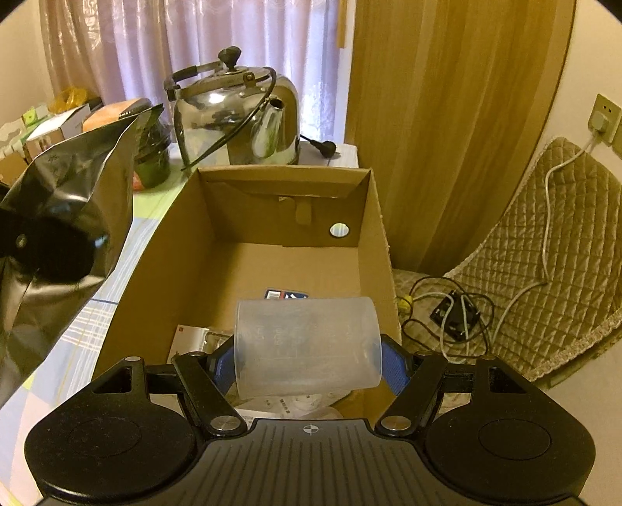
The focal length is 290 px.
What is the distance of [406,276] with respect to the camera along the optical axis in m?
0.791

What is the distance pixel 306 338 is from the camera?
122 mm

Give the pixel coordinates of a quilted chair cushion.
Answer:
(577, 253)

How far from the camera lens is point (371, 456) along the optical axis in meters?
0.047

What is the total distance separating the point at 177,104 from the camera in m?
0.396

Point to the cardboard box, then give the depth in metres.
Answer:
(175, 241), 0.285 metres

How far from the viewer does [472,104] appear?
0.492m

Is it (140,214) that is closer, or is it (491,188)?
(140,214)

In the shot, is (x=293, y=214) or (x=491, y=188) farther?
(x=491, y=188)

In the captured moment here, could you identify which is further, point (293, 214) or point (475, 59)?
point (475, 59)

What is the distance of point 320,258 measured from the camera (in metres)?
0.396

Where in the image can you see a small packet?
[286, 294]

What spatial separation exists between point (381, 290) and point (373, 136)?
483 mm

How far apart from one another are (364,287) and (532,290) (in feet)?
1.407

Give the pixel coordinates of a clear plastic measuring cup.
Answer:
[307,343]

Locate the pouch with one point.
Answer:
[74,202]

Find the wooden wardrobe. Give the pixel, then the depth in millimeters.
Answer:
(447, 117), 529 millimeters

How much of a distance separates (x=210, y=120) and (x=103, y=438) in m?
0.444

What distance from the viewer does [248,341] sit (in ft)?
0.390

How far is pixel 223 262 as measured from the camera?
0.387 m

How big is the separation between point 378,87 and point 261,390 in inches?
23.55

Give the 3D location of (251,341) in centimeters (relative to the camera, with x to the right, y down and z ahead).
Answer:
(-2.5, 3.0, 11.9)

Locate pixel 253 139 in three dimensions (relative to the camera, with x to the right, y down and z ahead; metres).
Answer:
(-0.084, -0.190, 0.390)
